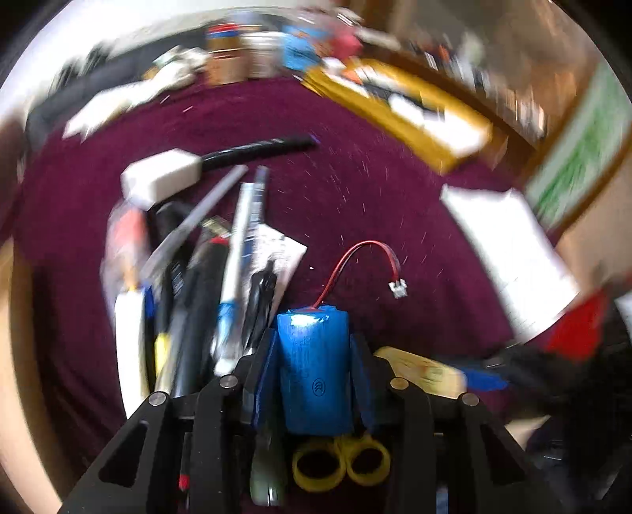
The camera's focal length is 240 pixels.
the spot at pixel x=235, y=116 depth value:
278 mm
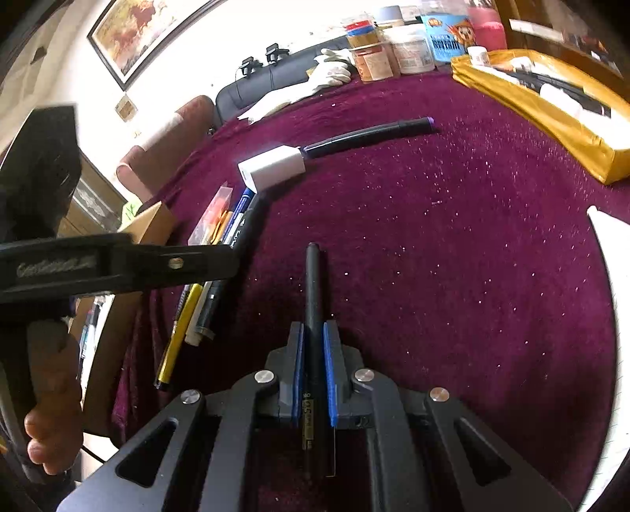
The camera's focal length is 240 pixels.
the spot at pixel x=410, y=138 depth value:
207 mm
